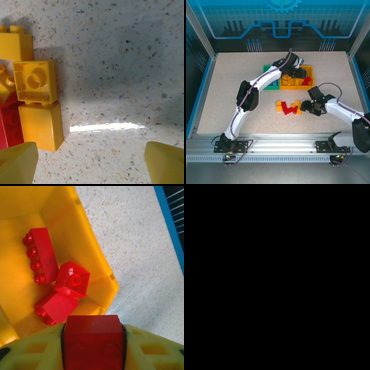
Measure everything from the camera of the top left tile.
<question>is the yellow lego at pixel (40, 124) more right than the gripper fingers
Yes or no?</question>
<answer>No</answer>
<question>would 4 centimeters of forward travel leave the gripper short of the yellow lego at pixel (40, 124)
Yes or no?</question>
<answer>No</answer>
